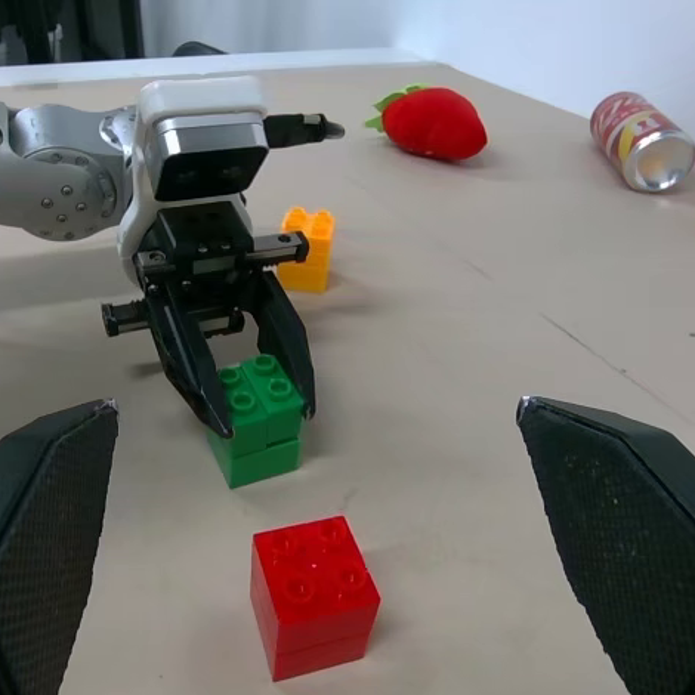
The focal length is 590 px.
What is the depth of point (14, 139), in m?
0.275
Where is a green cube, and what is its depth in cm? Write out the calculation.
Position in the image: (275, 391)
Edge pixels: (263, 355), (290, 438)
Size in pixels = sqrt((290 - 263)**2 + (438 - 355)**2) = 87 px
Real size ~ 3.6 cm
Distance from the camera = focal length * real size / size in pixels = 590 * 3.6 / 87 = 24.4 cm
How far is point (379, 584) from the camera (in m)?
0.204
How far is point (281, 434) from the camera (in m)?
0.228
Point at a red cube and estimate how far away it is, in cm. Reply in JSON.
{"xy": [315, 598], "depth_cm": 16.0}
